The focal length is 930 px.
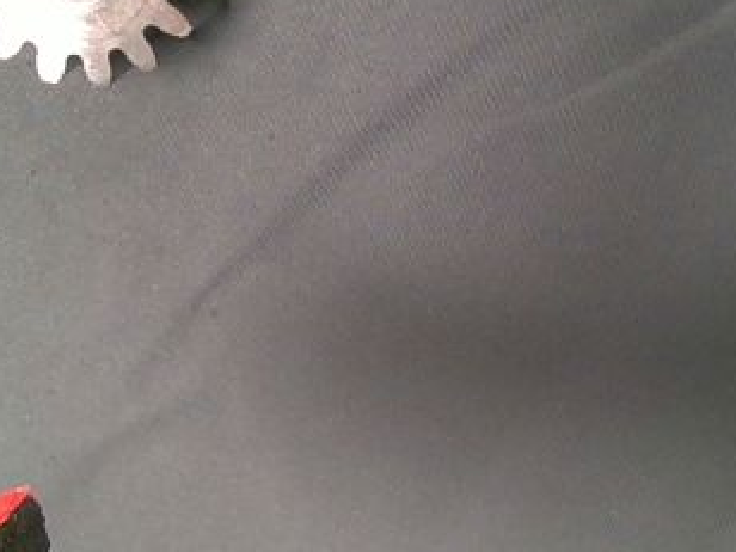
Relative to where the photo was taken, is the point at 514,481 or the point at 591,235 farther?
the point at 514,481

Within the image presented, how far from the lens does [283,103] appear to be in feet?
0.56

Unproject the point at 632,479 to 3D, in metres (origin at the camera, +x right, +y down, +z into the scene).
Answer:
(0.059, 0.045, 0.200)

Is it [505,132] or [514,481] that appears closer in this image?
[505,132]

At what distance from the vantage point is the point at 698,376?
0.19 metres

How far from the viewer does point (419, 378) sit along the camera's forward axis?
193 millimetres

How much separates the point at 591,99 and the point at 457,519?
0.10 metres

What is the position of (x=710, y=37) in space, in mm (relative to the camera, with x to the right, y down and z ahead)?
(60, -41, 158)

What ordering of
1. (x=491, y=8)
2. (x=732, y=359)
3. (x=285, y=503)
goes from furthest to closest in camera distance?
(x=285, y=503), (x=732, y=359), (x=491, y=8)

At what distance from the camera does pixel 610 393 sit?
19.1cm

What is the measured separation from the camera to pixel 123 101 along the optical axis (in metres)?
0.17

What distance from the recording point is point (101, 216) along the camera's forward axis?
183 mm

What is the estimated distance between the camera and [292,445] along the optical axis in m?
0.20

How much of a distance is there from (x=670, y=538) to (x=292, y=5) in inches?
5.62

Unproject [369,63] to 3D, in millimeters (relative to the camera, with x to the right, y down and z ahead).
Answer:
(0, -38, 165)

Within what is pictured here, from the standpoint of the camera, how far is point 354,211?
0.18m

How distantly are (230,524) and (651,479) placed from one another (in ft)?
0.32

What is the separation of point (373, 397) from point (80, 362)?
0.06 metres

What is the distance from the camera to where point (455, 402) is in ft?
0.64

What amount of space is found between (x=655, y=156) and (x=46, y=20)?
106 millimetres

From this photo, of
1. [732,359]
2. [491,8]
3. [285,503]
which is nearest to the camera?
[491,8]

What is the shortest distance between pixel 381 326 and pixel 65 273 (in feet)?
0.21

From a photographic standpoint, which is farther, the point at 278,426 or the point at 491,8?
the point at 278,426
